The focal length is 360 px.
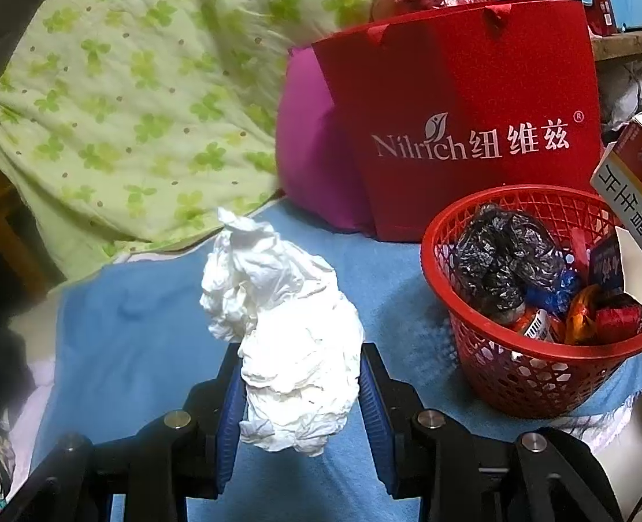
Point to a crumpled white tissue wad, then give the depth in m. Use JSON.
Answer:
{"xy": [284, 336], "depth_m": 0.104}

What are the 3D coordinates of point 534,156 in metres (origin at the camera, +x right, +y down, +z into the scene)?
(0.252, -0.120, 0.346)

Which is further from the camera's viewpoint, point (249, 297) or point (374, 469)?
point (374, 469)

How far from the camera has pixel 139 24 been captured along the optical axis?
2.753 feet

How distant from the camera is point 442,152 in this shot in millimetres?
395

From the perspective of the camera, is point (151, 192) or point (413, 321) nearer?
point (413, 321)

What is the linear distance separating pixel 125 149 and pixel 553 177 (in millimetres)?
1126

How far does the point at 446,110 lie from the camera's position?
0.35 metres

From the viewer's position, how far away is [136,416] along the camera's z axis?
0.45m

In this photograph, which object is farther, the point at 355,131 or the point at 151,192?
the point at 151,192

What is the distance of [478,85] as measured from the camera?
31.3cm

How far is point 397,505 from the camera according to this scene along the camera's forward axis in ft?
0.84

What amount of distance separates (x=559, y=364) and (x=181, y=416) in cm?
22.5

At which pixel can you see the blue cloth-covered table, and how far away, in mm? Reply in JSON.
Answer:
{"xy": [135, 329], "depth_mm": 655}

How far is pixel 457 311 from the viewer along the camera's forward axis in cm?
22.2

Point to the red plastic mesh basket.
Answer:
[530, 361]

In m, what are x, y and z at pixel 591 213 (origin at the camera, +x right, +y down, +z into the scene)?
(0.294, -0.050, 0.296)

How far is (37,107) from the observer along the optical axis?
81.4 cm

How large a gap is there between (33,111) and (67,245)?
0.51 meters
